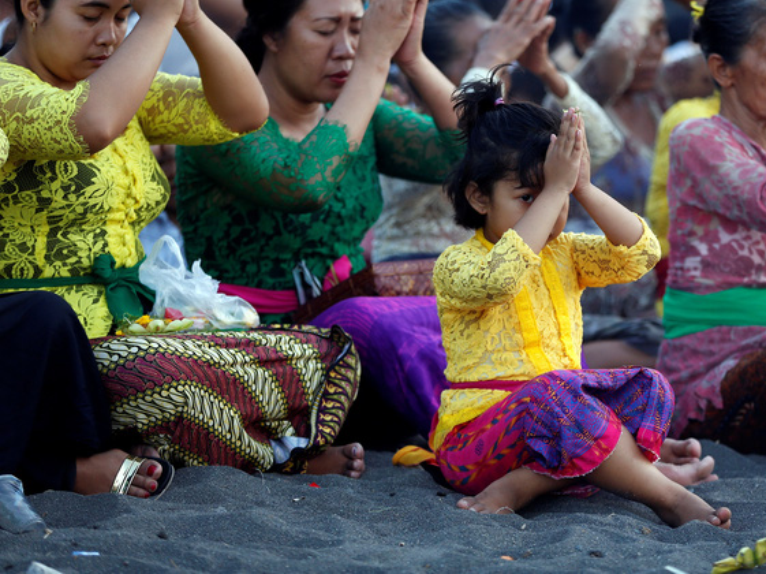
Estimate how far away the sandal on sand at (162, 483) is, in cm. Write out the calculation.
Endpoints: (116, 474), (173, 480)
Actual span ~ 14.5 cm
Apparent span = sqrt((173 - 116)**2 + (480 - 474)**2) = 57 px
Focal length ~ 2490 px
Distance from the camera = focal length * actual span / apparent span = 2490 * 14.5 / 57 = 633.4 cm
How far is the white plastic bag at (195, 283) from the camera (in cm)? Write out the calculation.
Endpoints: (156, 241), (257, 326)
Actual span ~ 38.5 cm
Apparent span = sqrt((257 - 156)**2 + (326 - 241)**2) = 132 px
Distance from the camera = focal length * actual span / apparent span = 2490 * 38.5 / 132 = 726.2 cm
